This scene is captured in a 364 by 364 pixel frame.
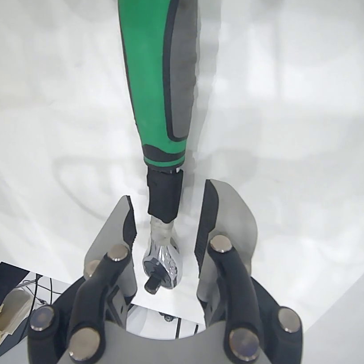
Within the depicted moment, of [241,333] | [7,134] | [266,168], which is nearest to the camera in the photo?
[241,333]

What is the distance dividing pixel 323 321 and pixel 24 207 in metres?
1.57

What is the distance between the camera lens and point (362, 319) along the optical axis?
3.589ft

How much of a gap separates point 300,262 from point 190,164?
10.1cm

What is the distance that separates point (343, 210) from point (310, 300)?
9.1cm

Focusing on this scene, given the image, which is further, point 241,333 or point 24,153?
point 24,153

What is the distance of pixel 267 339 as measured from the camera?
6.4 cm

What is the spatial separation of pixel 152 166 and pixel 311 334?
1.72 m

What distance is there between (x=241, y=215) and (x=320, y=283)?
0.11 metres

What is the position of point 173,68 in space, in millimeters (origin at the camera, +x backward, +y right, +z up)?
(-69, -4, 36)

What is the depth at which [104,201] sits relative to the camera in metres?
0.17

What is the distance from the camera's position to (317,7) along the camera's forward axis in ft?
0.24

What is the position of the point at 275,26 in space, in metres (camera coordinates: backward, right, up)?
(-0.080, 0.035, 0.058)

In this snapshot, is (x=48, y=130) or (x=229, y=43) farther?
(x=48, y=130)

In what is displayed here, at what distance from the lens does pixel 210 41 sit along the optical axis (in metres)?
0.09

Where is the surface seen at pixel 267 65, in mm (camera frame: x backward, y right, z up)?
(-88, 34, 47)

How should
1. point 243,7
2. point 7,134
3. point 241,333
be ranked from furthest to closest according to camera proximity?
point 7,134
point 243,7
point 241,333

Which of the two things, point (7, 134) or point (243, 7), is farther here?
point (7, 134)

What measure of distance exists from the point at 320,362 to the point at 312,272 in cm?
197.2

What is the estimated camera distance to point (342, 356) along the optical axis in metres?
1.32

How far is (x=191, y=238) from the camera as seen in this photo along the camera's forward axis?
16.3cm

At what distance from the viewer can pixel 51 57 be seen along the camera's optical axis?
109mm

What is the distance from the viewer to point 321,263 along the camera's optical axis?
0.14 m
